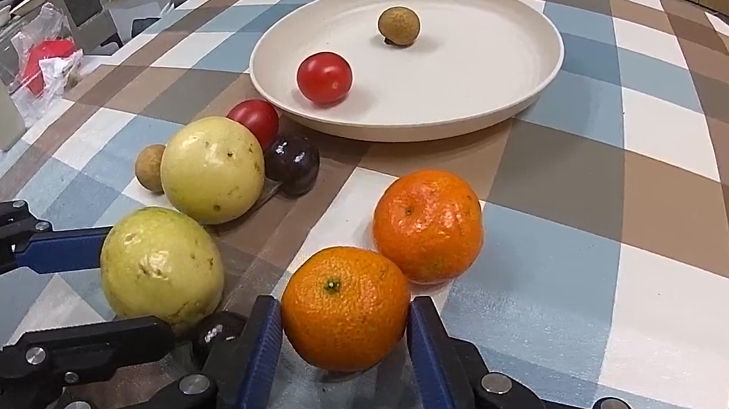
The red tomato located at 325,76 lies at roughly twenty-three centimetres from the camera.
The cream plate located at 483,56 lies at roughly twenty-six centimetres from the camera.
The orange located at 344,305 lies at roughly twelve centimetres from the camera.
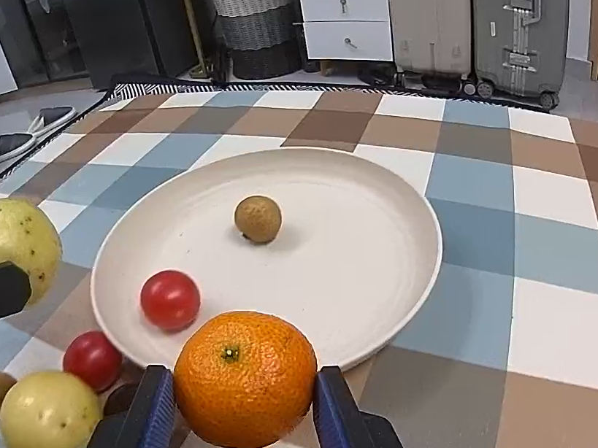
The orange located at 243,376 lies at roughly twelve centimetres from the camera.
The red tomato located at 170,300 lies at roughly twenty-four centimetres from the camera.
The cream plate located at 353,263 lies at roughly twenty-seven centimetres from the camera.
